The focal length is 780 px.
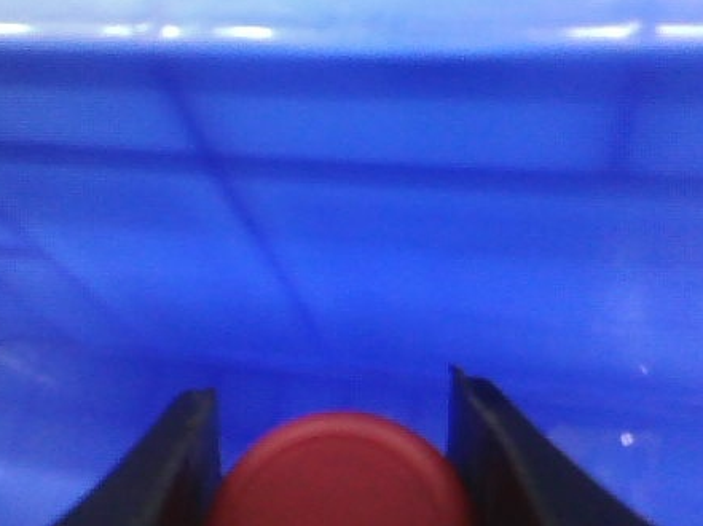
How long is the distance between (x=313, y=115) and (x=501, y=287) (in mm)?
55

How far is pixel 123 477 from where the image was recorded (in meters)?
0.089

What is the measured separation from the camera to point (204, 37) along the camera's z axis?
0.332 ft

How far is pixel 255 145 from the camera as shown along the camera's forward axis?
4.61 inches

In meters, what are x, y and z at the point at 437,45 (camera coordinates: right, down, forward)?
(0.010, -0.026, 0.094)

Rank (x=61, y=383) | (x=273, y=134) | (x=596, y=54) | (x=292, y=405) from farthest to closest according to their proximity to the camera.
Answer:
1. (x=61, y=383)
2. (x=292, y=405)
3. (x=273, y=134)
4. (x=596, y=54)

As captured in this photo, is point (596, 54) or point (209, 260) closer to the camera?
point (596, 54)

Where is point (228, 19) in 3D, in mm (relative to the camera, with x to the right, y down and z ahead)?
(-16, -32, 103)

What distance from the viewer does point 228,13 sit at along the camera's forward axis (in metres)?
0.104

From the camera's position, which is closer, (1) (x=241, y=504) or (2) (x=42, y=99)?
(1) (x=241, y=504)

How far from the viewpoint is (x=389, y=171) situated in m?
0.117

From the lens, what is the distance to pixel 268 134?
0.114 m

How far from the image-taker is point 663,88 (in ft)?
0.303

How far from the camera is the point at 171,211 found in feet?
0.462

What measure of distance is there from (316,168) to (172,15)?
0.031 meters

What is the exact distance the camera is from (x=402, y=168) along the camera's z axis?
0.378ft

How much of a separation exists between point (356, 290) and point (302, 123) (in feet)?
0.176

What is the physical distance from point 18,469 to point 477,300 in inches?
6.78

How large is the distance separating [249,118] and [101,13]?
25 millimetres

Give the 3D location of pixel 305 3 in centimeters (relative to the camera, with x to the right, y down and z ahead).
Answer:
(-0.6, -3.4, 10.3)

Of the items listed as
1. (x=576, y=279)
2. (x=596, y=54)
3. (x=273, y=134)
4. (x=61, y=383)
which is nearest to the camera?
(x=596, y=54)
